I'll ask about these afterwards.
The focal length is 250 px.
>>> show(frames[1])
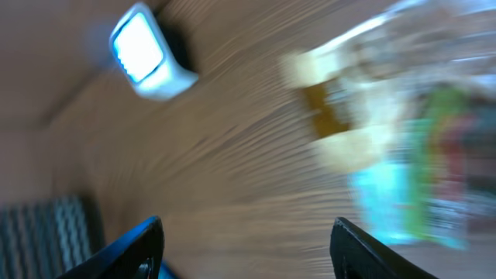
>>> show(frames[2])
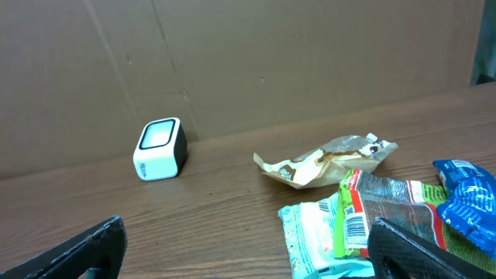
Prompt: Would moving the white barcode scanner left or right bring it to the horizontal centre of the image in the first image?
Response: right

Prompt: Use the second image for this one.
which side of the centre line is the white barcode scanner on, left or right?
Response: left

